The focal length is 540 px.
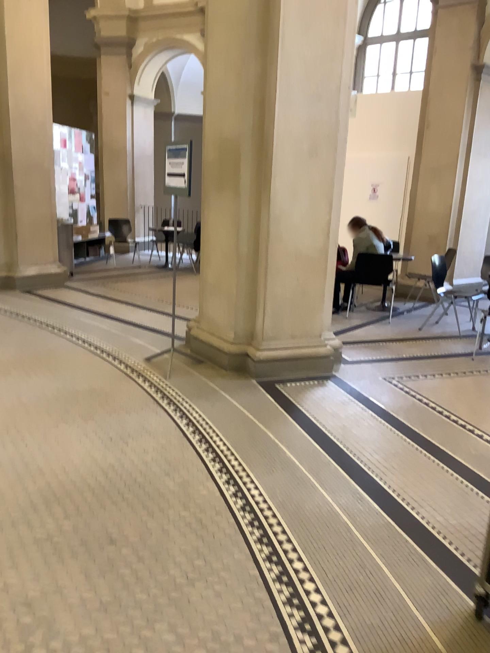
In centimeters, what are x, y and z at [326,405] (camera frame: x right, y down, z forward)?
(59, 59, 396)

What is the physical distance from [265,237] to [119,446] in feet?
6.66

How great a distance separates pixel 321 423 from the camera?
3.65 m

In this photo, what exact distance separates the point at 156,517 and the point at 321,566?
0.79 metres

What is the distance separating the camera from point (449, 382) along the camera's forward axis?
4.46m

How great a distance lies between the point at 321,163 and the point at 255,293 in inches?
45.3

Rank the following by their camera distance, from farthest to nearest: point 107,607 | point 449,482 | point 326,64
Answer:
point 326,64
point 449,482
point 107,607

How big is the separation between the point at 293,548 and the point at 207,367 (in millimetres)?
2439

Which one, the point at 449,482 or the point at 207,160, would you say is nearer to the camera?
the point at 449,482

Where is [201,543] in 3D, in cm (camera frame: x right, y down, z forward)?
(-19, 95, 236)

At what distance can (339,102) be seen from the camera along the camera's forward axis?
13.7 feet

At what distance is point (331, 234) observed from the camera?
15.1 ft

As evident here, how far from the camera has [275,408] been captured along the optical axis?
3893 millimetres

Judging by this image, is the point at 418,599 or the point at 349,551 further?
the point at 349,551

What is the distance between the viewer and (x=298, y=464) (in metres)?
3.09

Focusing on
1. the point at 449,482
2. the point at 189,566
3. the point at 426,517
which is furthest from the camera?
the point at 449,482

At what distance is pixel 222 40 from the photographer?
14.1ft

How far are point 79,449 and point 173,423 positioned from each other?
2.10ft

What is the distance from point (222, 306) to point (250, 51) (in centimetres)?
200

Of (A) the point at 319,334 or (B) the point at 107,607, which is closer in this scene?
(B) the point at 107,607

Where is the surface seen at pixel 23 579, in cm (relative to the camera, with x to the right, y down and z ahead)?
(-86, 98, 210)

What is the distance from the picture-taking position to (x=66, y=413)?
3.61m

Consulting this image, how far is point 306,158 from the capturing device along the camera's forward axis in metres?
4.14
